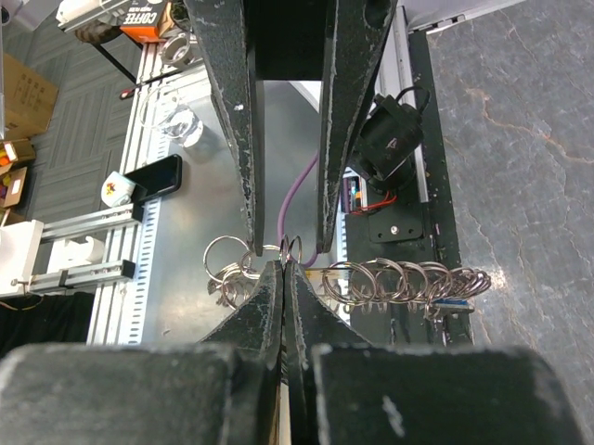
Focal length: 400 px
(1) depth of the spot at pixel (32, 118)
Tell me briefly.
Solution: Measured from the camera, the spot at pixel (32, 118) is 247 cm away.
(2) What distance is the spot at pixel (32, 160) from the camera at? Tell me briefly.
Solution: From where the picture was taken, the spot at pixel (32, 160) is about 249 cm away.
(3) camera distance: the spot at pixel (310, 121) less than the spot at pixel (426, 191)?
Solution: No
